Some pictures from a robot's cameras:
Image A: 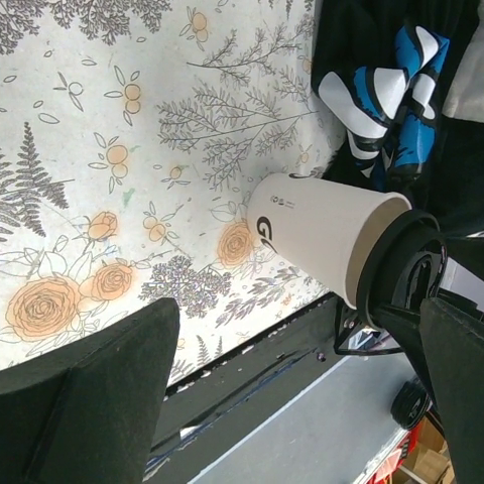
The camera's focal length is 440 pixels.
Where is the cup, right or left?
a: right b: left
a
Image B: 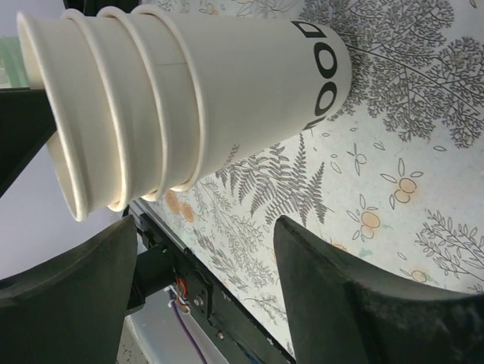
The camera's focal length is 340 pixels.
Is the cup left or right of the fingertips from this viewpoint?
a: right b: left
b
